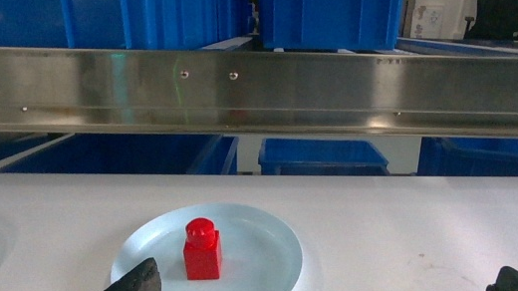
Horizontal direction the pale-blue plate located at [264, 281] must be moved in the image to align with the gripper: right.
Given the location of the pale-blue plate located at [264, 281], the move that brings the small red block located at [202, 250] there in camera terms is 5.5 centimetres right, 3.3 centimetres down and 2.1 centimetres forward.
